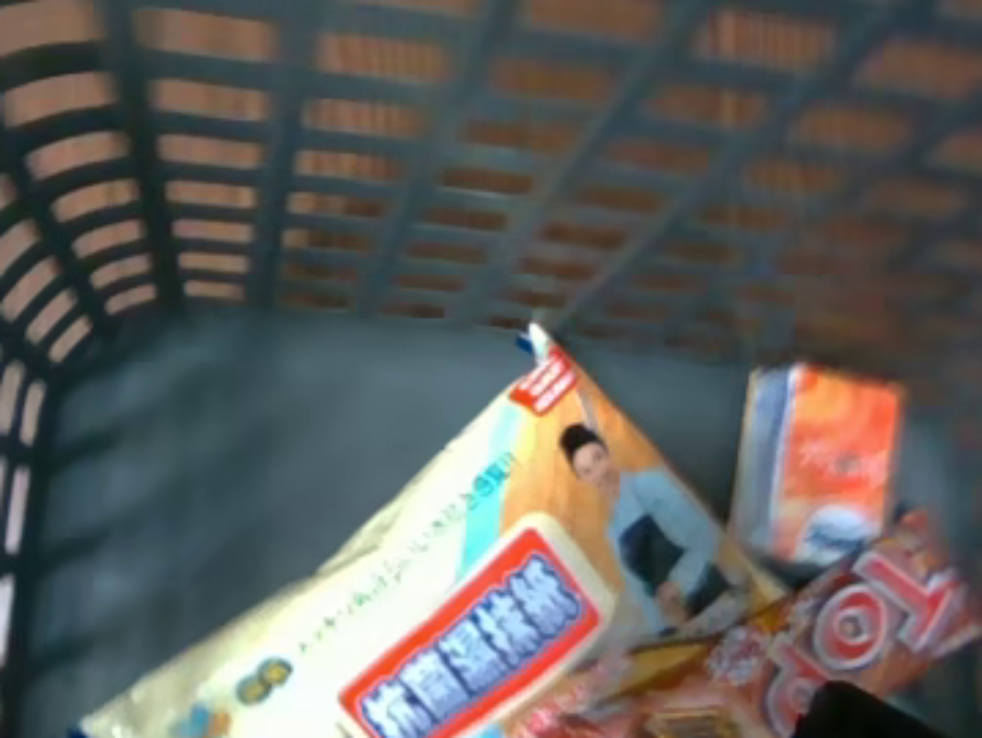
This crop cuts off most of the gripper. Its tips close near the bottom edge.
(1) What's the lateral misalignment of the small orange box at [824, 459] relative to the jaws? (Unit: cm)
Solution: About 17.5 centimetres to the right, I think.
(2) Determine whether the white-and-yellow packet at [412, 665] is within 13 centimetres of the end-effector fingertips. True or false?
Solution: false
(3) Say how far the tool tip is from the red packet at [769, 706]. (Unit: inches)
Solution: approx 10.4 inches
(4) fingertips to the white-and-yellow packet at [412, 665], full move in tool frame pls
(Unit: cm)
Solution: Move the gripper 1.6 centimetres to the right, 12.2 centimetres down and 14.7 centimetres forward.
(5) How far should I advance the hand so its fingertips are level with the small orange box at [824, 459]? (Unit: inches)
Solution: It's 8.8 inches.
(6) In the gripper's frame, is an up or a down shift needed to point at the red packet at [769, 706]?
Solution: In the tool frame, pointing straight at the red packet at [769, 706] requires the gripper to move down.
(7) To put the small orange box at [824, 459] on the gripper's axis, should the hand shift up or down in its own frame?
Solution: To aim directly at the small orange box at [824, 459], the end effector must shift, in its own frame, down.
